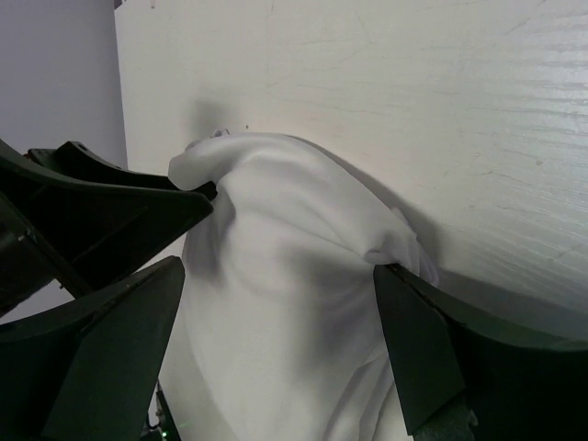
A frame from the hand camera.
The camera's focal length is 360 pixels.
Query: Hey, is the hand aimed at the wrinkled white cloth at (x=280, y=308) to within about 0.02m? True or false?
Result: False.
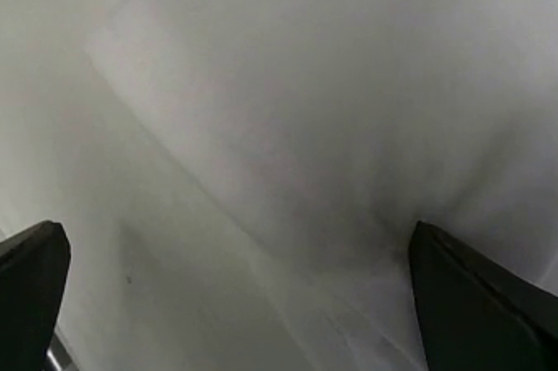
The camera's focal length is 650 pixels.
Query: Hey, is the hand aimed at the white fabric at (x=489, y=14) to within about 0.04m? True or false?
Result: False.
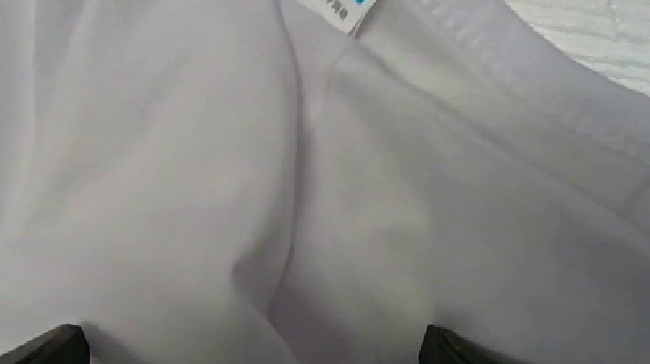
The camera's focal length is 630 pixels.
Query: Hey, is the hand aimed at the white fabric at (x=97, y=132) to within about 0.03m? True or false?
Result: False.
